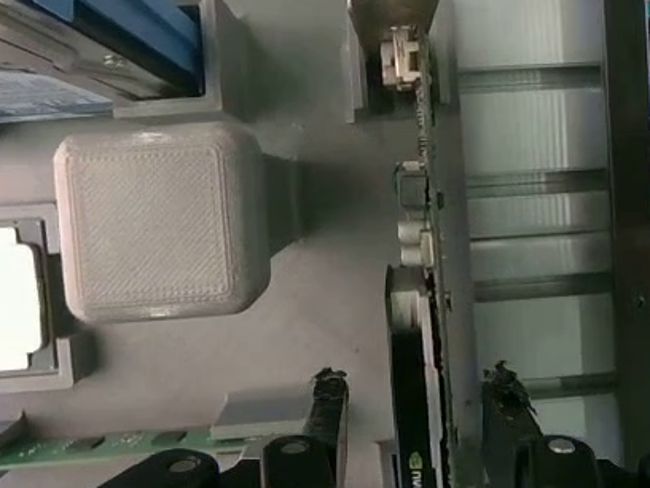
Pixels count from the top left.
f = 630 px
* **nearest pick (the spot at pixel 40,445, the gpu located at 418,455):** The gpu located at 418,455.
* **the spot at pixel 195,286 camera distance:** 94 millimeters.
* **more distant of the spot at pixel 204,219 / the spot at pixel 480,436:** The spot at pixel 480,436.
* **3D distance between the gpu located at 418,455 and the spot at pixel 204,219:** 99 millimeters.
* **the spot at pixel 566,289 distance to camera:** 234 millimeters.
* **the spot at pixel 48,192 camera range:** 235 millimeters.
